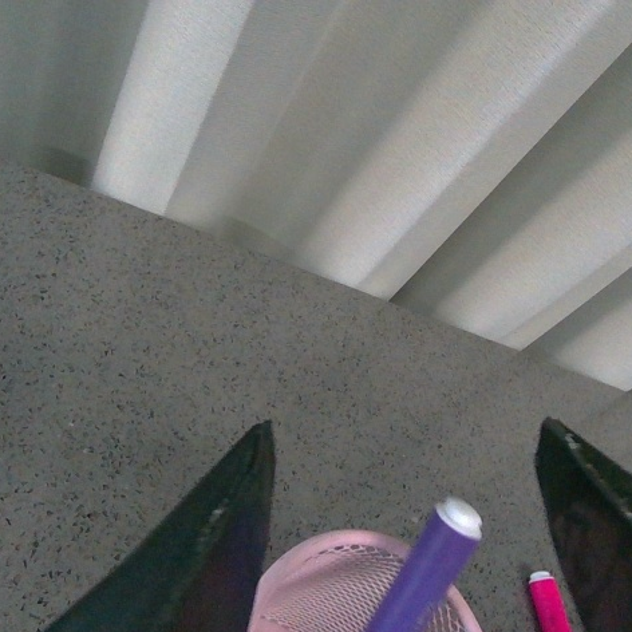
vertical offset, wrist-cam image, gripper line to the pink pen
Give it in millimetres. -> 232 mm down
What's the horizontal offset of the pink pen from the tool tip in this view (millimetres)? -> 110 mm to the right
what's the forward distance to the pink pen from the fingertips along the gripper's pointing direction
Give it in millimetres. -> 115 mm
